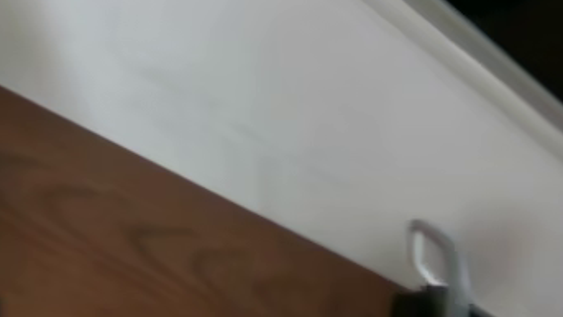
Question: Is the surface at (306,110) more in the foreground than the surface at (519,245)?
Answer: yes

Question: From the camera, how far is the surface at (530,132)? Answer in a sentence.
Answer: The camera depth at the surface at (530,132) is 60.2 cm.

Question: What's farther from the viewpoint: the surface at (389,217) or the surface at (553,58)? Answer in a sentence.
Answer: Depth comparison of the surface at (389,217) and the surface at (553,58): the farther is the surface at (553,58).

